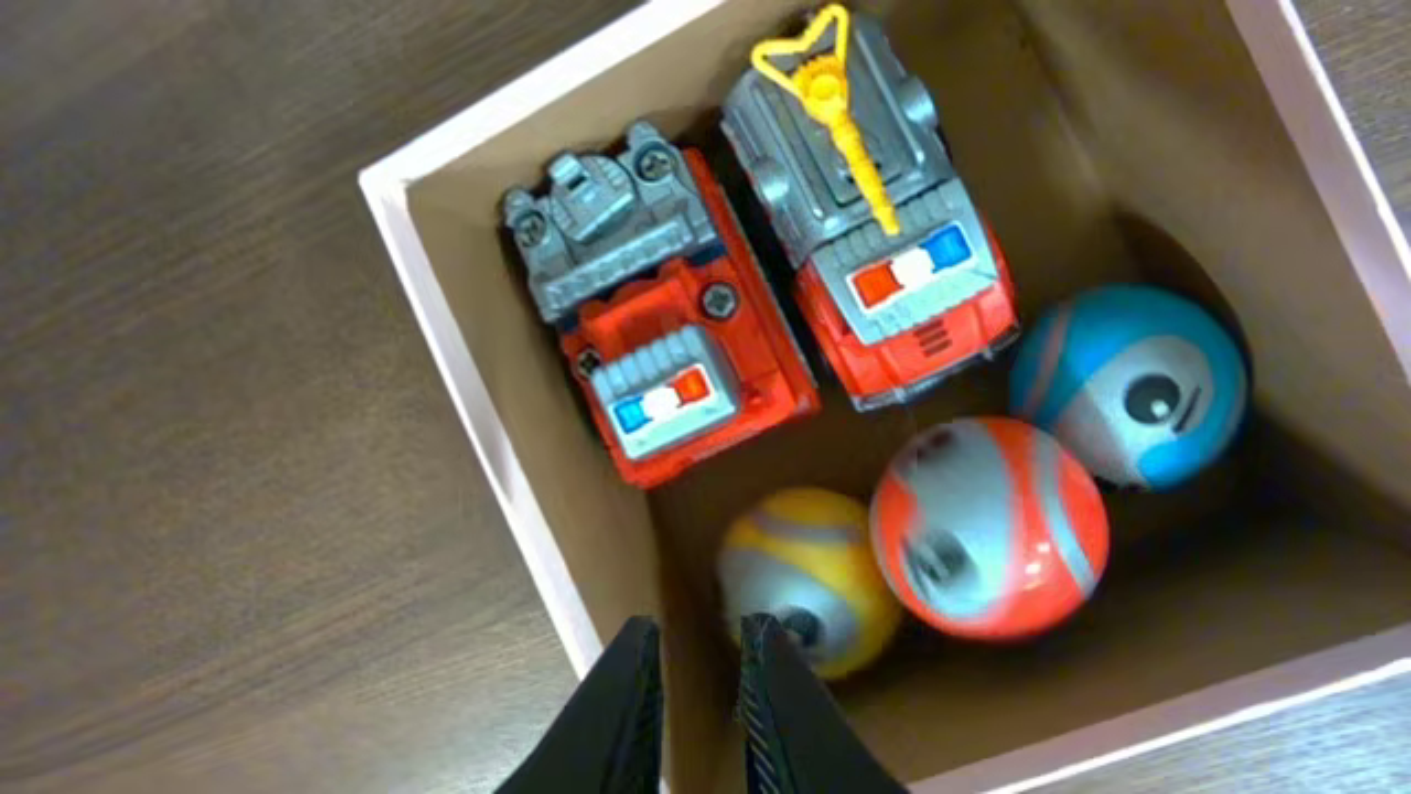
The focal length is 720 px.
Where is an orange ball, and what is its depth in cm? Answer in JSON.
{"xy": [986, 530], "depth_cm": 18.0}
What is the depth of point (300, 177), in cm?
28.9
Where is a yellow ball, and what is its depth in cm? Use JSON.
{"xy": [803, 578], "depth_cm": 20.3}
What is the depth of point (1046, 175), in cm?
23.7
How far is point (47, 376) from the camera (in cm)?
31.8
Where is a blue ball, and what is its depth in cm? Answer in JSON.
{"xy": [1138, 387], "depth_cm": 19.0}
